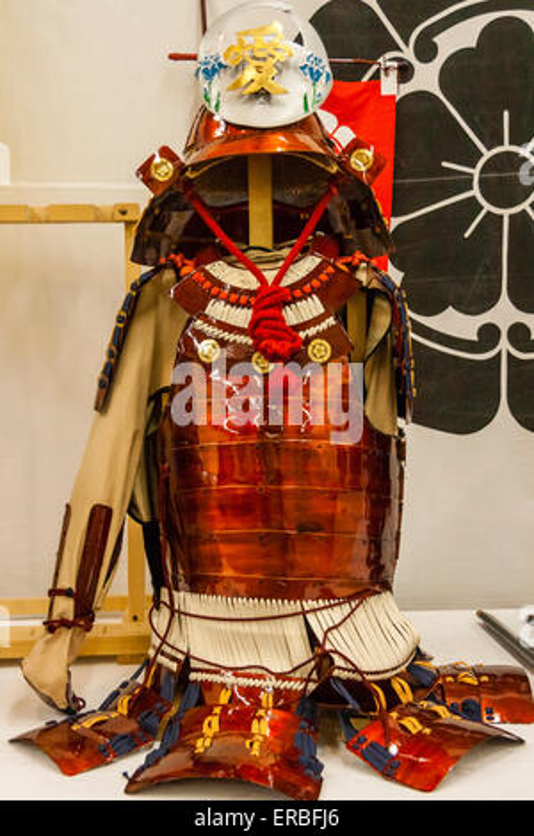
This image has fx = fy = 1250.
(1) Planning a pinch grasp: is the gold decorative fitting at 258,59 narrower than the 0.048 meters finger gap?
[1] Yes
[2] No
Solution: [2]
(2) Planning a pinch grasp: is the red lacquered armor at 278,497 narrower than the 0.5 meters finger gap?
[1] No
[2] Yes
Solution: [2]
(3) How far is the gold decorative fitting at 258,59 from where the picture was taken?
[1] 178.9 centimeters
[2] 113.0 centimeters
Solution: [1]
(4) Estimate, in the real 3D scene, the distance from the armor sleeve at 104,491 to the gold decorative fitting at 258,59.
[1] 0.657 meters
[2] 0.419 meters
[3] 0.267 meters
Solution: [1]
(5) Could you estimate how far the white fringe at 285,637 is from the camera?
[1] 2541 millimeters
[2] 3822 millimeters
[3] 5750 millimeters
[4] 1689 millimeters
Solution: [4]
